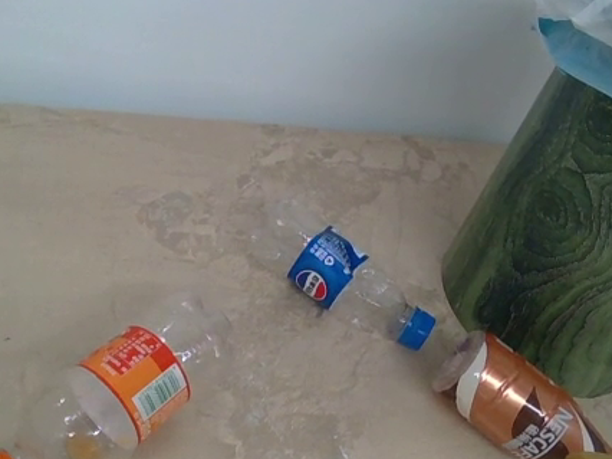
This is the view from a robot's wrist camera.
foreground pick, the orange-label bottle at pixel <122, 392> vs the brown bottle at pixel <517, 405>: orange-label bottle
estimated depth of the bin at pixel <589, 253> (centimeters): 36
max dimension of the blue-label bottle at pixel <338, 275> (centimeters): 16
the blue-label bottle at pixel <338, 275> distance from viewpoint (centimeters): 41
